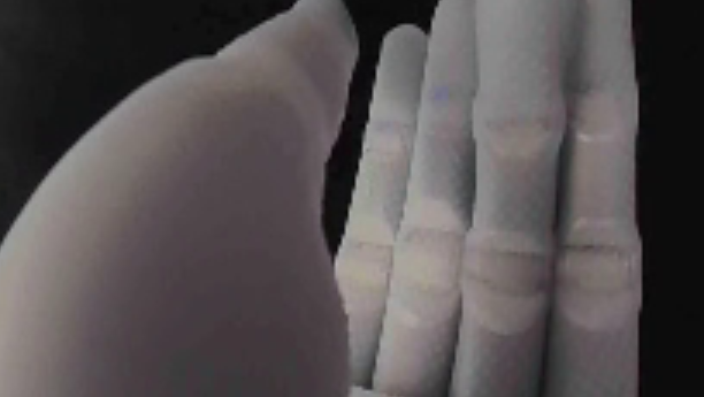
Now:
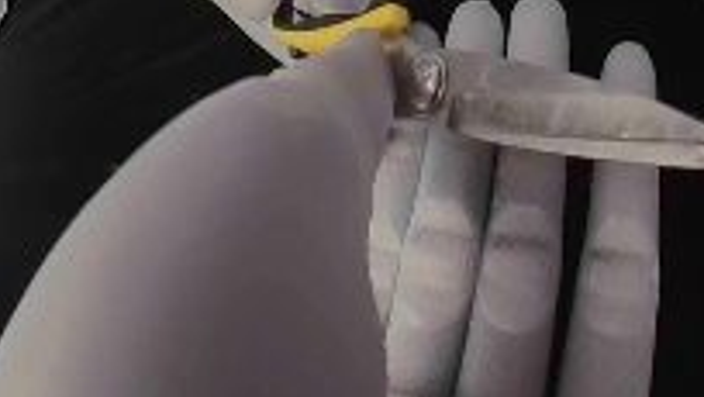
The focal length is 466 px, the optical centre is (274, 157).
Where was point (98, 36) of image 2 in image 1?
out of view
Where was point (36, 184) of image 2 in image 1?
out of view
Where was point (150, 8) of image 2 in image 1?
out of view
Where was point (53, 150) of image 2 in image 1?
out of view
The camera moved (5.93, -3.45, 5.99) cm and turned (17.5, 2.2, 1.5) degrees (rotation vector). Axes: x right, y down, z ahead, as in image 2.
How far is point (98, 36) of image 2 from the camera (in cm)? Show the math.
In image 1: out of view, so can't triangulate
Estimated depth ≈ 112.7 cm
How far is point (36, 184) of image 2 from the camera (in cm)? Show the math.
In image 1: out of view, so can't triangulate
Estimated depth ≈ 100.3 cm
